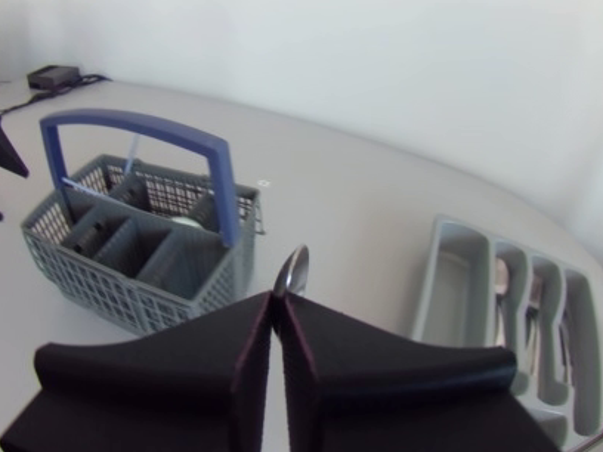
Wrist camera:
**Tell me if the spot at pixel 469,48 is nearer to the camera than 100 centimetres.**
yes

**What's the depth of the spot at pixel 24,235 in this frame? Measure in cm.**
about 26.3 centimetres

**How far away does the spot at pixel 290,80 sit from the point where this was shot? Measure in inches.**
about 27.9 inches

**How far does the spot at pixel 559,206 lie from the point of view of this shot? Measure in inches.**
about 23.9 inches

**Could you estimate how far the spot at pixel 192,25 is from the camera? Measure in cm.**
about 70.2 centimetres

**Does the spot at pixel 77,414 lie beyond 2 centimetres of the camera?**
yes

